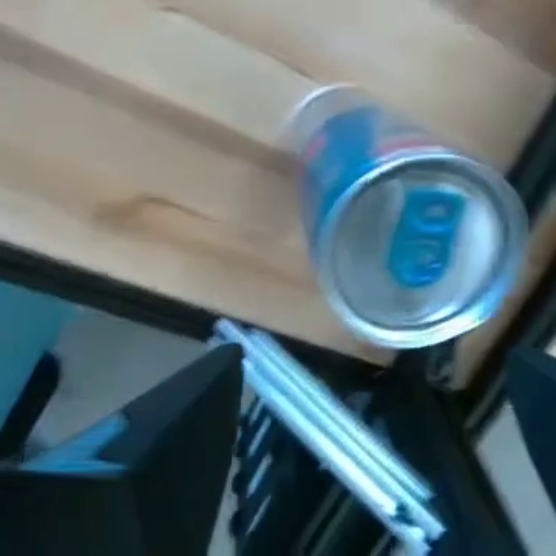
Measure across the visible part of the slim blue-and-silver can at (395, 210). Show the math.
Physical size ≈ 4.9 cm
Opposite edges: (336, 311), (437, 141)
Size in the image = √((437 − 336)² + (311 − 141)²) = 198 px
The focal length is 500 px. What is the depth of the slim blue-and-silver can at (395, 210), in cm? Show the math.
Depth = focal length × physical size ÷ size in the image = 500 × 4.9 ÷ 198 = 12.4 cm
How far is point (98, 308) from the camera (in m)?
0.270
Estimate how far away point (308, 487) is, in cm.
35.3
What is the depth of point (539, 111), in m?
0.252
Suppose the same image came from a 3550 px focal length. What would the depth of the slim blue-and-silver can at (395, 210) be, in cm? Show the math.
Depth = focal length × physical size ÷ size in the image = 3550 × 4.9 ÷ 198 = 87.9 cm
